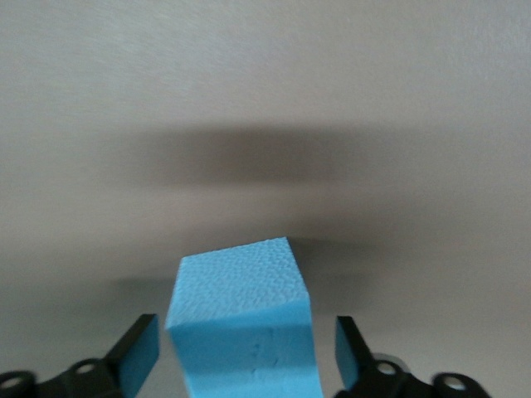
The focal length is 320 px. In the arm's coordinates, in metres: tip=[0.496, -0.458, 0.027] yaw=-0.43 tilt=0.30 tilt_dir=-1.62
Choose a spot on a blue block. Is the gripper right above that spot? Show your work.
Blue block: pixel (245, 319)
Spot straight below the gripper: (247, 324)
Offset right in the image ≈ -0.002 m
Offset up in the image ≈ 0.028 m
Image right, in the arm's axes = (cos(yaw), sin(yaw)) = (cos(-0.43), sin(-0.43)) = (0.909, -0.417)
Image up, in the arm's axes = (-sin(yaw), cos(yaw)) = (0.417, 0.909)
Move = offset right × image right + offset up × image up = -0.002 × (0.909, -0.417) + 0.028 × (0.417, 0.909) = (0.010, 0.026) m
Target = tip + move = (0.496, -0.458) + (0.010, 0.026) = (0.506, -0.432) m
Distance to move = √(0.010² + 0.026²) = 0.028 m
Lined up (within 0.02 m)? 0.028 ≥ 0.02, so no
